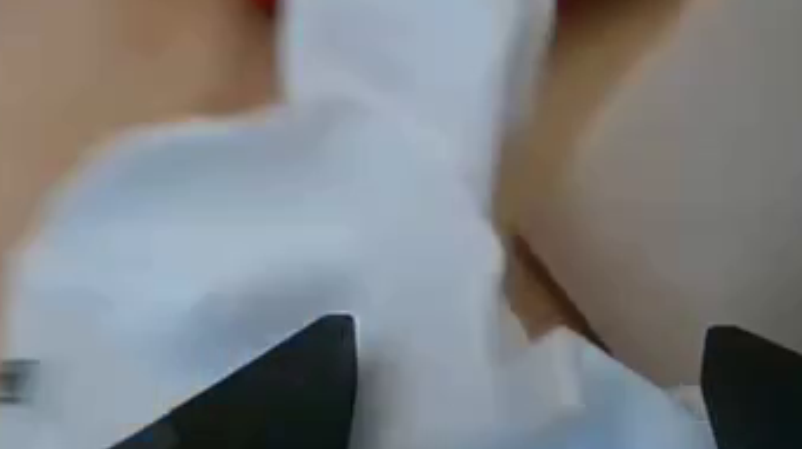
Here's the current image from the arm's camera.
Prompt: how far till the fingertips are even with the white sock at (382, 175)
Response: Estimated 0.030 m.

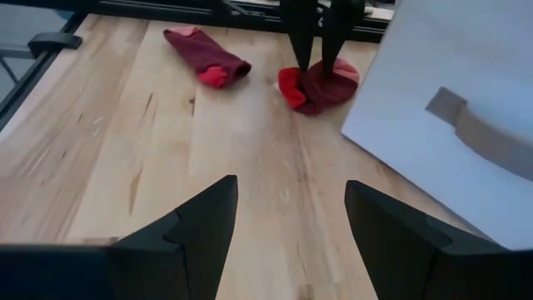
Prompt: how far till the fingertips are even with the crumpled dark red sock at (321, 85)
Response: Estimated 0.269 m.

